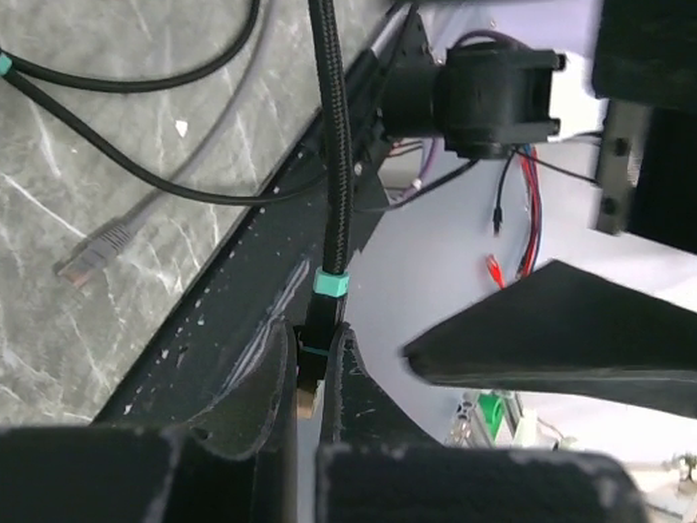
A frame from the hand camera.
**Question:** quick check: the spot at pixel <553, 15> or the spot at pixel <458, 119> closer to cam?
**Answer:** The spot at pixel <458, 119>.

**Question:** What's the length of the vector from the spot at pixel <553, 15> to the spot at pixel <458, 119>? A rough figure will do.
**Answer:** Roughly 35 centimetres.

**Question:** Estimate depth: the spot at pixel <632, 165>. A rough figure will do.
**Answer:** Roughly 16 centimetres.

